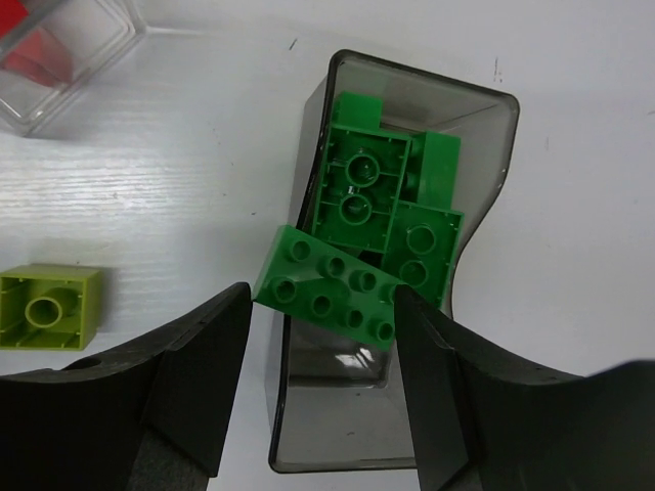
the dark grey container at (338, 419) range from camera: 19cm
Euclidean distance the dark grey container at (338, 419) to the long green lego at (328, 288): 8cm
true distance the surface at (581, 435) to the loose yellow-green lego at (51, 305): 20cm
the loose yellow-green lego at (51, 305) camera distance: 17cm
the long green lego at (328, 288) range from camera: 15cm
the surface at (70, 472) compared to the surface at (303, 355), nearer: the surface at (70, 472)
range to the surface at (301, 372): 22cm
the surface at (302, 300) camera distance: 15cm
